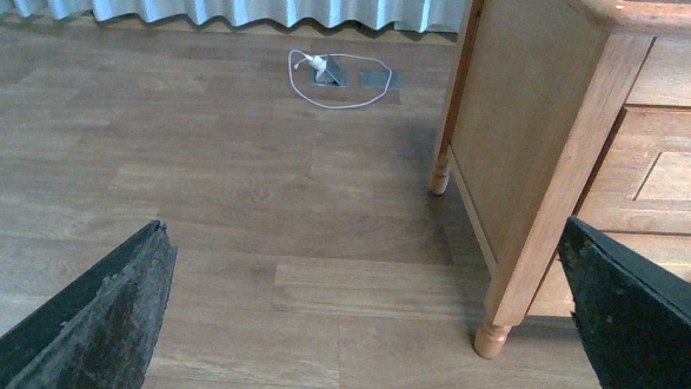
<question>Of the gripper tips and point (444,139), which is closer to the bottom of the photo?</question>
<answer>The gripper tips.</answer>
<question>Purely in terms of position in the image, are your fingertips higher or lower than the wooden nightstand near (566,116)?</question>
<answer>Lower.</answer>
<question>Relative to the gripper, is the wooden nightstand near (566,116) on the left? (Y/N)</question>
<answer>N.</answer>
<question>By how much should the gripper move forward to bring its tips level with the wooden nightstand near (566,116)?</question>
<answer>Roughly 31.6 centimetres.</answer>
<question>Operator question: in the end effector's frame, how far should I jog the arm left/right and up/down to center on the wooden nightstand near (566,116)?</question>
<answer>Right 22.8 centimetres and down 12.8 centimetres.</answer>
